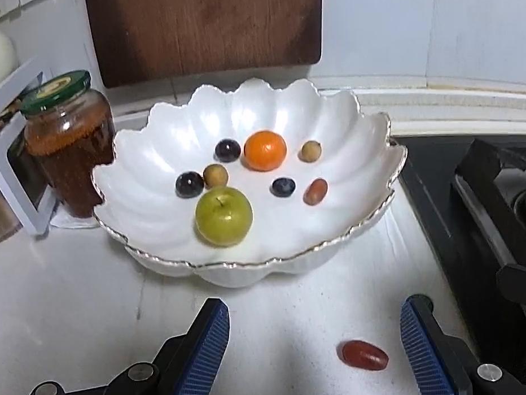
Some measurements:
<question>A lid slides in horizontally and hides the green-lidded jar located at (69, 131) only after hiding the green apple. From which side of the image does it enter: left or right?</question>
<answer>Right</answer>
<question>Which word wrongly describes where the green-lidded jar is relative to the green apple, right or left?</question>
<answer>Right</answer>
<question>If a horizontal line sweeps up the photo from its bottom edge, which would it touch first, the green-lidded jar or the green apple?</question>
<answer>The green apple</answer>
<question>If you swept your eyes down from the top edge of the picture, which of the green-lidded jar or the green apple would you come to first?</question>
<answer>The green-lidded jar</answer>
